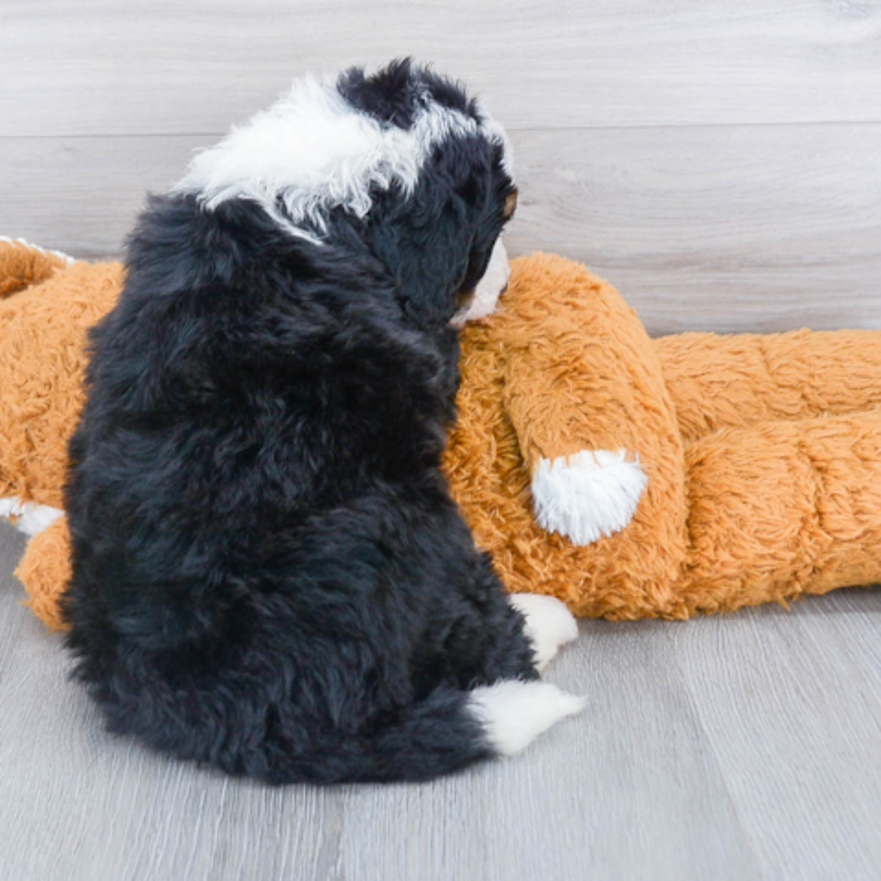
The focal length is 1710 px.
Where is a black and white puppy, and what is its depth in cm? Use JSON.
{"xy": [304, 453], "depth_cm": 67.0}
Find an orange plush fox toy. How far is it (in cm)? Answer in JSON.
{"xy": [600, 451], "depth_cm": 72.2}
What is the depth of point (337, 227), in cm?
67.3
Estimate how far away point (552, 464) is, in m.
0.726
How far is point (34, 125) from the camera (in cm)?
89.0
